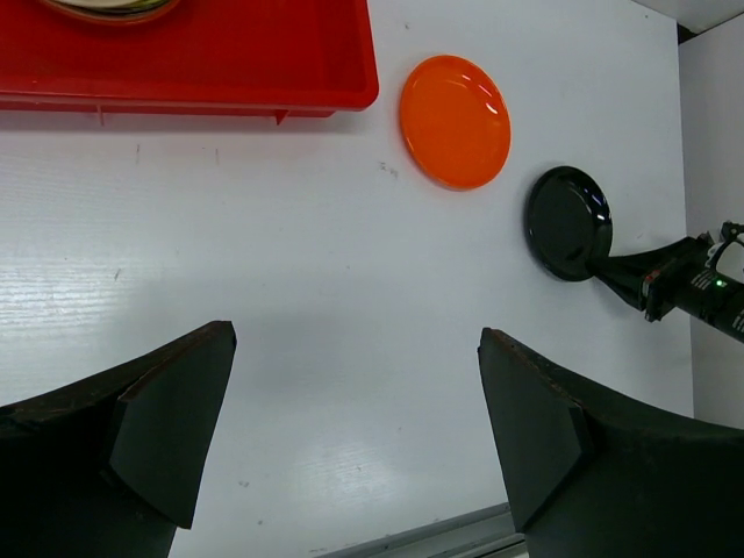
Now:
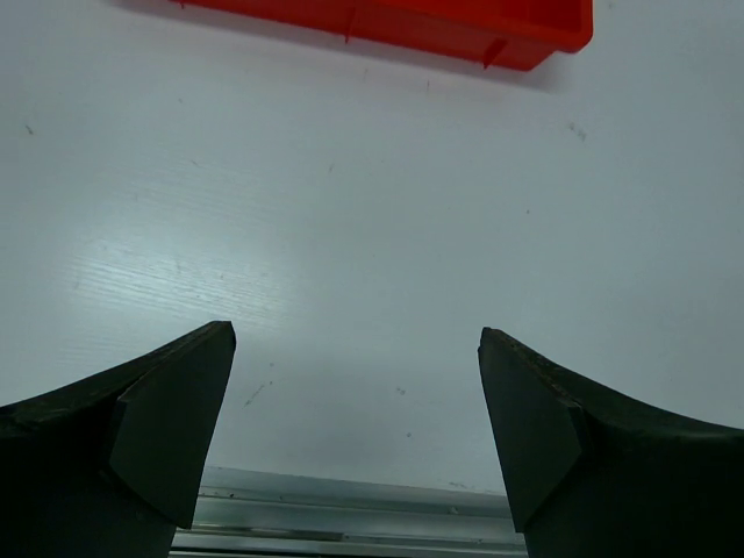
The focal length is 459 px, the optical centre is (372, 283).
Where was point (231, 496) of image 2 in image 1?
out of view
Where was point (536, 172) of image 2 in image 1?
[350, 224]
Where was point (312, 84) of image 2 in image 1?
[71, 180]
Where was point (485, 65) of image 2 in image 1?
[278, 121]
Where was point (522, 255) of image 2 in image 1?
[348, 313]
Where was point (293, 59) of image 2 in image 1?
[39, 154]
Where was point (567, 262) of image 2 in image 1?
[394, 307]
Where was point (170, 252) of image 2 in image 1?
out of view
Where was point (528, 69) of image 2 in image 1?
[326, 115]
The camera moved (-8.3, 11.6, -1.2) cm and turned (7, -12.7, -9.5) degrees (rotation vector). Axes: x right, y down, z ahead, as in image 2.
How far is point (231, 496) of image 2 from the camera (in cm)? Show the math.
Match in image 1: out of view, so can't triangulate
Depth ≈ 36.9 cm
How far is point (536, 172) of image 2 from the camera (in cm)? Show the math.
Match in image 1: (350, 224)
Lens distortion: small
Corrected for the turn = (350, 224) rotated by (-7, 12.7, 9.5) degrees = (458, 286)
Parallax in y = 286 - 172 = 114 px
Pixels from centre = 286 - 283 = 3 px
Depth = (focal length × move down - pixels from centre × move ahead) / parallax = (459 × 11.6 - 3 × (-1.2)) / 114 = (5324.4 - (-3.6)) / 114 = 5328 / 114 = 46.7 cm
